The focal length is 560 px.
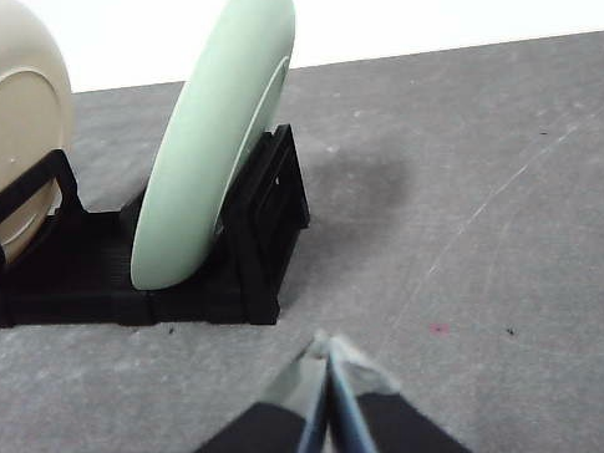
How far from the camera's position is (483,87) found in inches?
23.22

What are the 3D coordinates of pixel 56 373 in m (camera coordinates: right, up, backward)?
(-0.141, -0.085, -0.330)

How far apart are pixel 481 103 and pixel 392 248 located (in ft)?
0.839

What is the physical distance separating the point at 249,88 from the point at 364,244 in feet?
0.519

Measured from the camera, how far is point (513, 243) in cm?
35.5

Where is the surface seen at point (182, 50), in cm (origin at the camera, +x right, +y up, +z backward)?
(-16.4, 24.2, -79.1)

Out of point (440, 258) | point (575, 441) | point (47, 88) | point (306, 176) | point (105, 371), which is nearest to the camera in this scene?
point (575, 441)

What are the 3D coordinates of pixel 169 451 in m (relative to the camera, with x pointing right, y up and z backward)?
(-0.062, -0.107, -0.268)

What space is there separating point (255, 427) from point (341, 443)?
2.4cm

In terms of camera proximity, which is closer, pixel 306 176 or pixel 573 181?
pixel 573 181

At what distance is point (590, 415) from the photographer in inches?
9.44

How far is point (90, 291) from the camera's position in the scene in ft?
1.172

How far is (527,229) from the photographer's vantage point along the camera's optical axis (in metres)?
0.364

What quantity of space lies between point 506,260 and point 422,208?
86mm

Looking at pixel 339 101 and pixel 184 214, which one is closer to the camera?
pixel 184 214

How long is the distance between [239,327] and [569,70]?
1.526ft

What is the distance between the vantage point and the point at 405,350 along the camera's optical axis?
0.294 meters

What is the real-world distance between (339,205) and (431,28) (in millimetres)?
391

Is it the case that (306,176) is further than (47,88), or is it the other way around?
(306,176)

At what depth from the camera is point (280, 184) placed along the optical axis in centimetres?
36.0

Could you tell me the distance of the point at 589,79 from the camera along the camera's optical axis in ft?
1.831

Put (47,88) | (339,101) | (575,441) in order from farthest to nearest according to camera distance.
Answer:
(339,101), (47,88), (575,441)

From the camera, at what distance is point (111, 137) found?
658mm
